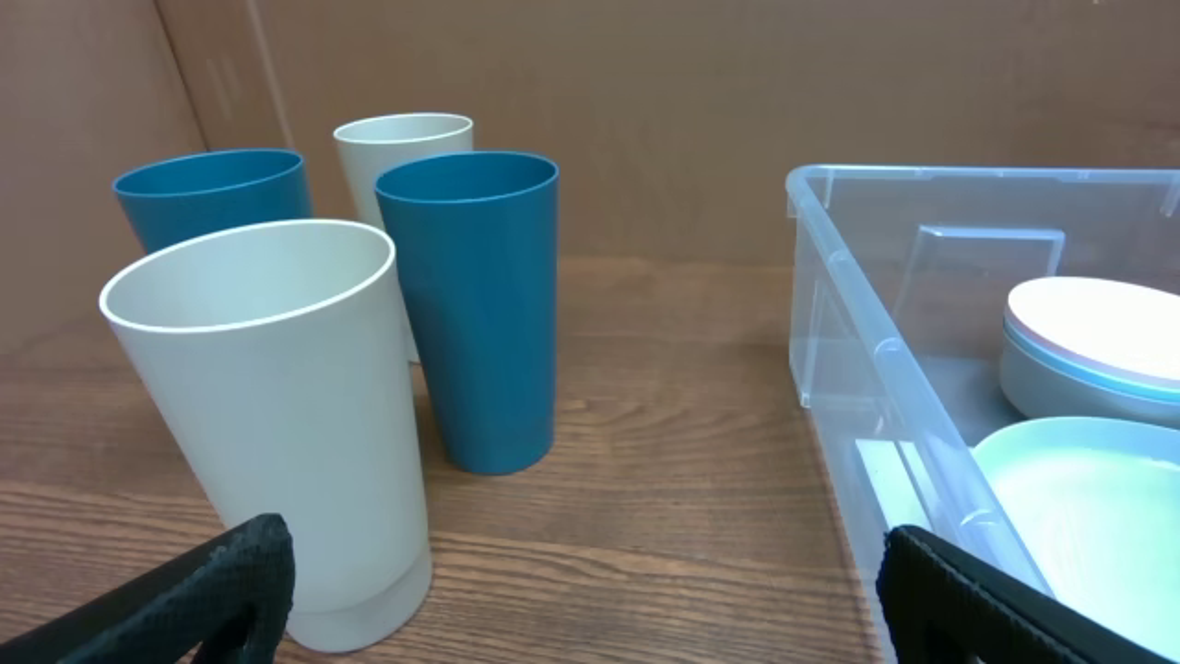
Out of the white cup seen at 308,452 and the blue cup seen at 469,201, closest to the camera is the white cup.
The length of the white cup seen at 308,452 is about 175mm.
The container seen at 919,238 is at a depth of 397mm.
